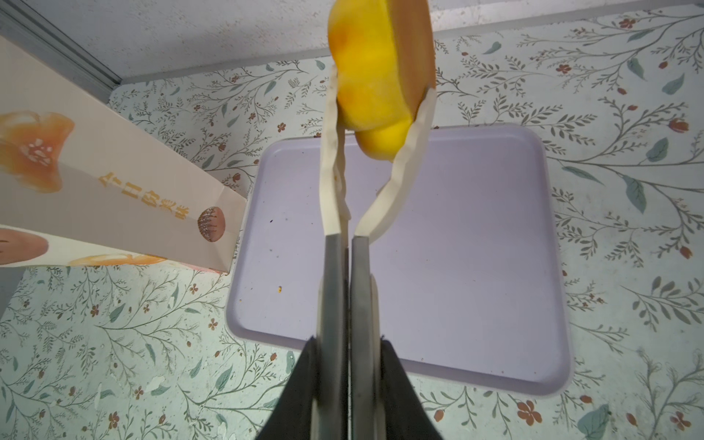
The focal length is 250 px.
At what distance from the camera does the point at (122, 24) appear, in centimeters? Leave out the unit.
50.0
camera to the point at (373, 349) distance pls
(in centimeters) Leave out the unit.
7.1
Find the distance between the point at (228, 331) and the camera. (in centimeters) Leave out the unit.
31.8
Of the two, the point at (354, 39) and the point at (222, 419), which is closest to the camera?
point at (354, 39)
Tell me how much more distant the point at (115, 69) is than the point at (165, 113). (in centimeters) Leave out the unit.
9.9
What's the length of the vector from the point at (122, 24) to the point at (115, 69), in centimeters? Leave out the unit.
16.9
how far between the point at (354, 39) and the point at (222, 419)
(in centimeters) Leave out the unit.
38.9
